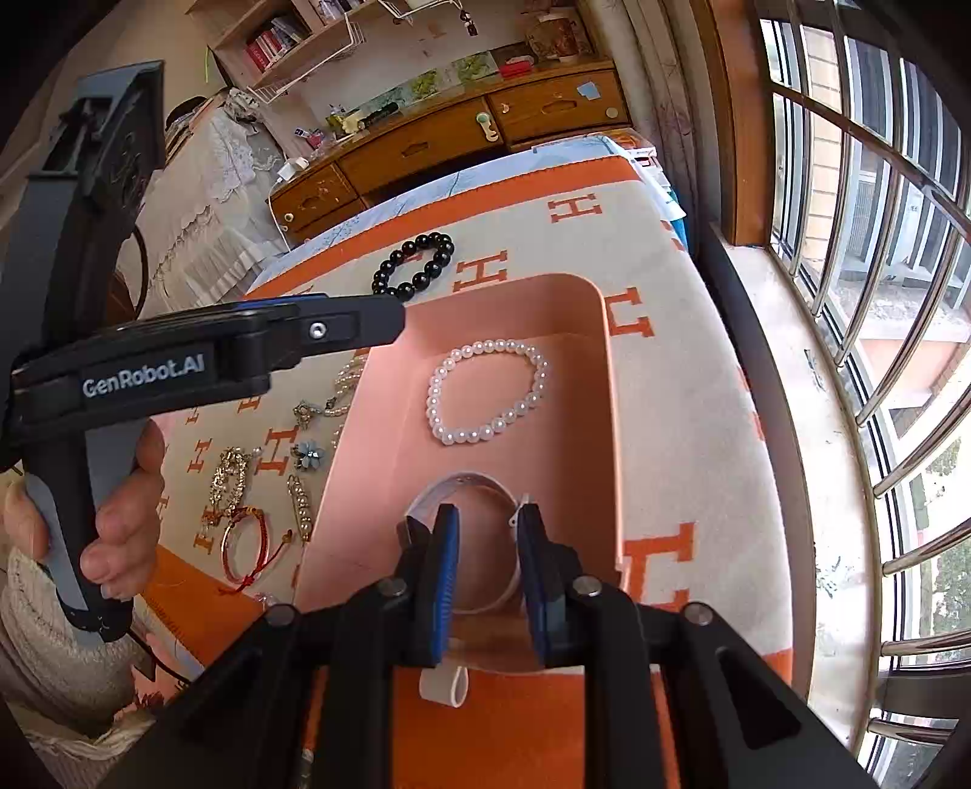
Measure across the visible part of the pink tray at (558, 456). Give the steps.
True size ~ 13.4 cm
Edge pixels: (338, 450), (614, 426)
Apparent size = sqrt((614 - 338)**2 + (450 - 426)**2) = 277 px
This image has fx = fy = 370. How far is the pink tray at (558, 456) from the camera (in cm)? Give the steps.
Depth = focal length * true size / apparent size = 370 * 13.4 / 277 = 17.9 cm
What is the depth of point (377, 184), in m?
0.94
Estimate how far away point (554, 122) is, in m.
0.71
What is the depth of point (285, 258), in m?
0.57
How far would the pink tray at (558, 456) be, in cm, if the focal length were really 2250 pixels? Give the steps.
Depth = focal length * true size / apparent size = 2250 * 13.4 / 277 = 108.8 cm
